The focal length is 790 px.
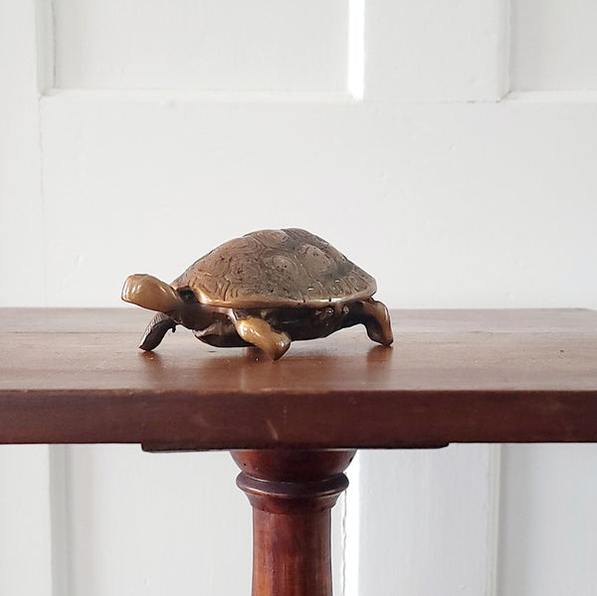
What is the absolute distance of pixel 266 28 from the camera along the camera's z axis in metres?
0.76

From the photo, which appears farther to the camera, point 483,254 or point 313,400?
point 483,254

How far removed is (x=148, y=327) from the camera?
45 centimetres

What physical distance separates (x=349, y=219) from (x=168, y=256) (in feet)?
0.58

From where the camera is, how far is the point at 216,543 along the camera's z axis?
2.60 feet

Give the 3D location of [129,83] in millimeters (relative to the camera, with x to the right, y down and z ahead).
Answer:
(-161, -205, 759)

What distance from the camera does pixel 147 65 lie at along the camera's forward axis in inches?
29.8

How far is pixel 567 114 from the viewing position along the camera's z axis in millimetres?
755

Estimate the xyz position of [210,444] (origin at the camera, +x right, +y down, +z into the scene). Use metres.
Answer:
(-0.04, 0.06, 0.33)

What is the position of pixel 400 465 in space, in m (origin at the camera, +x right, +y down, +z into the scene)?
(0.10, 0.16, 0.77)

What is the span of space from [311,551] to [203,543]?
345 millimetres

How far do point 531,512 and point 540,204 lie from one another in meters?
0.31

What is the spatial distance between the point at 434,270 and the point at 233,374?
0.42 metres

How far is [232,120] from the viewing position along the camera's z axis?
2.46ft

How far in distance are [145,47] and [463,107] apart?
31 cm

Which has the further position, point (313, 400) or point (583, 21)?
point (583, 21)

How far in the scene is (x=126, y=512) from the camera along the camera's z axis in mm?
791

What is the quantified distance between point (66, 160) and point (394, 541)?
0.48 m

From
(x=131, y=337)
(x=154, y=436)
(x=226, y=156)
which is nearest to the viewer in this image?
(x=154, y=436)

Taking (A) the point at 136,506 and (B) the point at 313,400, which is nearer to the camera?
(B) the point at 313,400

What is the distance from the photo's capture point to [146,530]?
792mm

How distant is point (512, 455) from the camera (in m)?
0.79

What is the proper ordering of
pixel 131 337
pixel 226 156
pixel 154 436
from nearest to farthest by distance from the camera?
pixel 154 436 < pixel 131 337 < pixel 226 156
